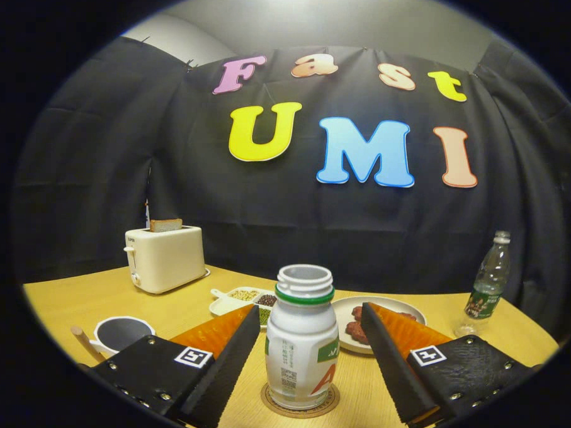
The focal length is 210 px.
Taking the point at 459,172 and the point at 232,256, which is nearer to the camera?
the point at 459,172

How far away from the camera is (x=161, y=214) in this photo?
935mm

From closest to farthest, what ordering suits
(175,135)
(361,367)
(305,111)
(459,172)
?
1. (361,367)
2. (459,172)
3. (305,111)
4. (175,135)

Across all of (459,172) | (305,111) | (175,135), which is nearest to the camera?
(459,172)

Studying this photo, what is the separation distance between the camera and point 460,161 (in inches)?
20.83

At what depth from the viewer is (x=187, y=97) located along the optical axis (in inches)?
37.28

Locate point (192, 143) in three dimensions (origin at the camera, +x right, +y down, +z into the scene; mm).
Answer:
(-461, -395, 888)

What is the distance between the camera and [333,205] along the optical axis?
671 millimetres

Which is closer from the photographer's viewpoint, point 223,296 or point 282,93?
point 223,296

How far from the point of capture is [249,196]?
768 millimetres

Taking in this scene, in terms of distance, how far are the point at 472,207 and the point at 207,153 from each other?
110.3 cm

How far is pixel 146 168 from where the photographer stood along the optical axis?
3.163 feet

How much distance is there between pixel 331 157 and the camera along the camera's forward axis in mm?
679

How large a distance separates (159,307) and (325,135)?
2.543 feet

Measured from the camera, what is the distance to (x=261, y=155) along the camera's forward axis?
2.503 feet

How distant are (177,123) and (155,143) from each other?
0.648 feet

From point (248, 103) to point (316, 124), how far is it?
36.3cm

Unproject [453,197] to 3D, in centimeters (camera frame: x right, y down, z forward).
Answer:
(57.3, -7.7, 53.9)

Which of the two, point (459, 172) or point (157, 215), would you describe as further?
point (157, 215)

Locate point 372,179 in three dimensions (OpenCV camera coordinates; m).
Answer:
(0.284, -0.137, 0.634)

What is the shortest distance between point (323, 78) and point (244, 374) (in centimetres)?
107.0

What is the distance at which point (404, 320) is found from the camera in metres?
0.10

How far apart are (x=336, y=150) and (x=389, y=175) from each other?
206 mm
